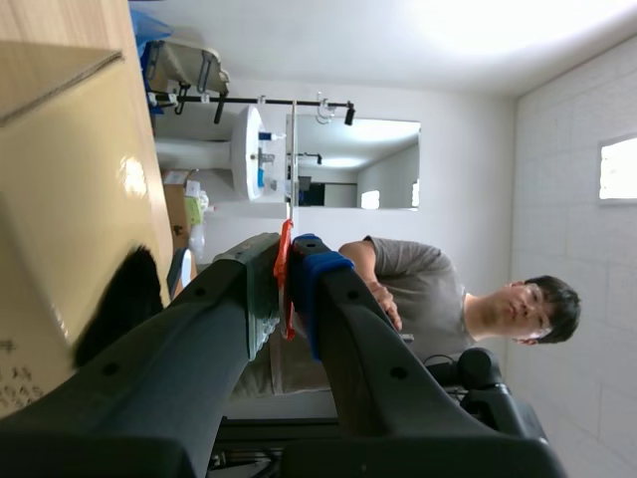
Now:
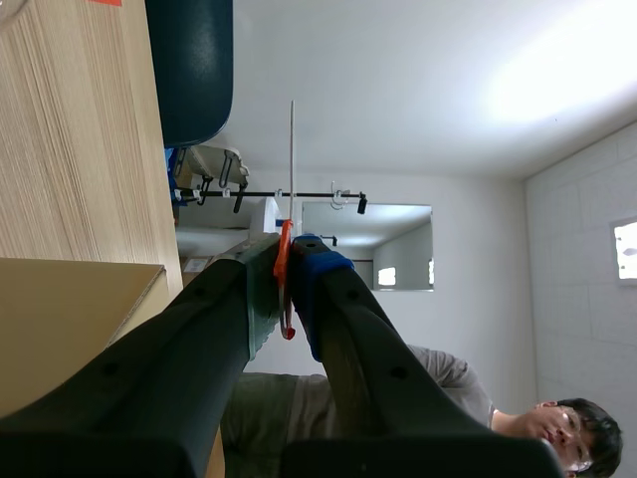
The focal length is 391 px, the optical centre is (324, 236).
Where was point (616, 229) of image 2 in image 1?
[603, 149]
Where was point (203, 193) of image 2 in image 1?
[181, 99]
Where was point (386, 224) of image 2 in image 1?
[372, 145]
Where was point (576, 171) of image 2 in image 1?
[572, 89]
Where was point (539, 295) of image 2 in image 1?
[520, 216]
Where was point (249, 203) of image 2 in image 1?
[230, 114]
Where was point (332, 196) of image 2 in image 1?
[318, 105]
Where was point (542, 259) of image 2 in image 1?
[527, 180]
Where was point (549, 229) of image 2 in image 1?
[537, 150]
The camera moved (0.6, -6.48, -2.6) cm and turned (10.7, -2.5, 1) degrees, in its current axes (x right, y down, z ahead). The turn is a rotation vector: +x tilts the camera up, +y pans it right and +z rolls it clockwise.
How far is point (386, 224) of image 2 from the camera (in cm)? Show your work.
Match in image 1: (372, 145)
Lens distortion: small
With the camera's turn undone = (372, 145) rotated by (-10.7, 2.5, -1) degrees = (387, 218)
Disparity in y = 218 - 224 = -6 px, too small to triangulate
Estimated depth: about 274.2 cm
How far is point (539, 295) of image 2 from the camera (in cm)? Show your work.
Match in image 1: (520, 216)
Lens distortion: small
With the camera's turn undone = (520, 216) rotated by (-10.7, 2.5, -1) degrees = (544, 286)
Disparity in y = 286 - 295 = -9 px, too small to triangulate
Estimated depth: about 245.5 cm
